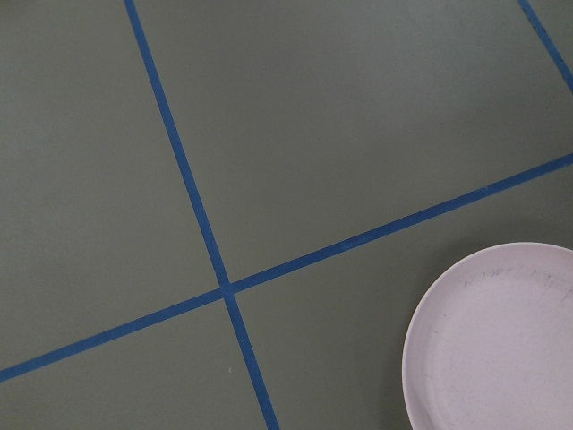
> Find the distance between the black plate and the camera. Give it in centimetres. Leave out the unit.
Not in view
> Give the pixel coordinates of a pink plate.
(492, 346)
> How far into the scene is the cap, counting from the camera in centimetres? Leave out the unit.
Not found
